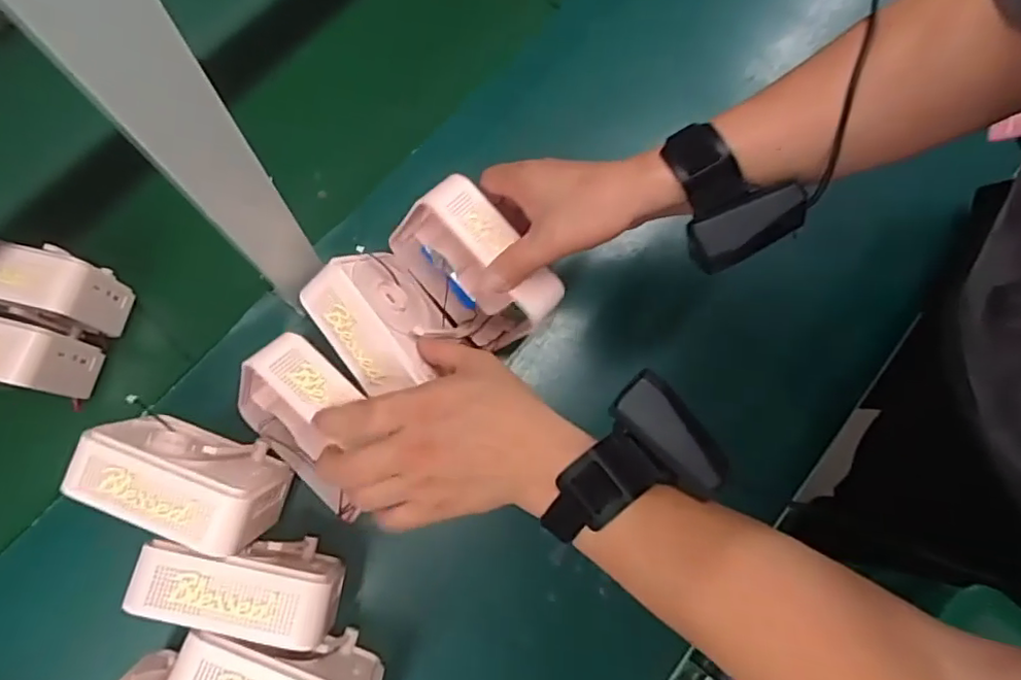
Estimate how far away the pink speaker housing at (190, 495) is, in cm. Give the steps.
Edge pixels: (79, 441), (279, 518)
True size ≈ 15.2 cm
Size in the image = √((279 − 79)² + (518 − 441)²) = 214 px
Focal length ≈ 610 px
Distance = focal length × true size / size in the image = 610 × 15.2 / 214 = 43.3 cm
